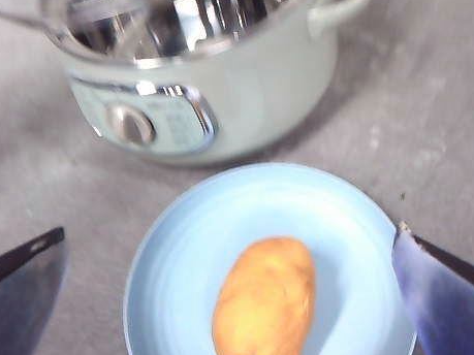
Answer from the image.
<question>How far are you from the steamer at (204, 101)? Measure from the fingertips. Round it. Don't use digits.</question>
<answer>eight inches</answer>
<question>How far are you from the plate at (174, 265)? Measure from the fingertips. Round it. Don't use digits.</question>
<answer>nine inches</answer>
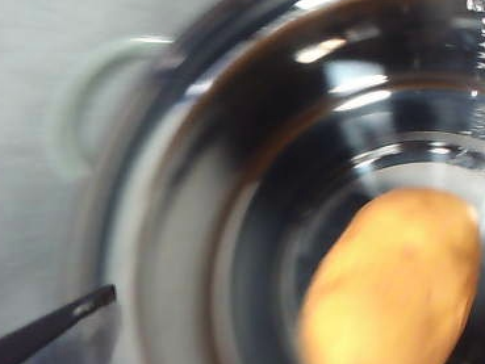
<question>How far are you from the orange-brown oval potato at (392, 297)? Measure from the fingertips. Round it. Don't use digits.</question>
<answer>three inches</answer>
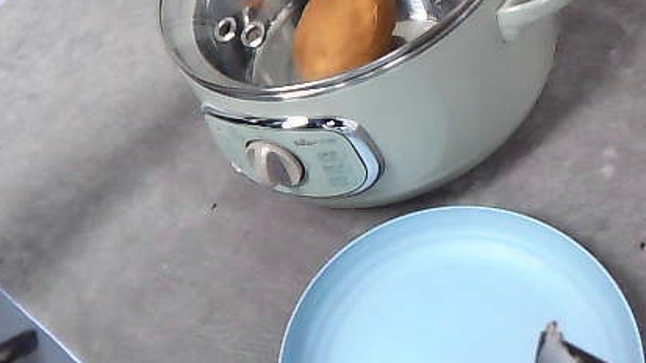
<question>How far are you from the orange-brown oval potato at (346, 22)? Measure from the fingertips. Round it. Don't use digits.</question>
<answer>fourteen inches</answer>
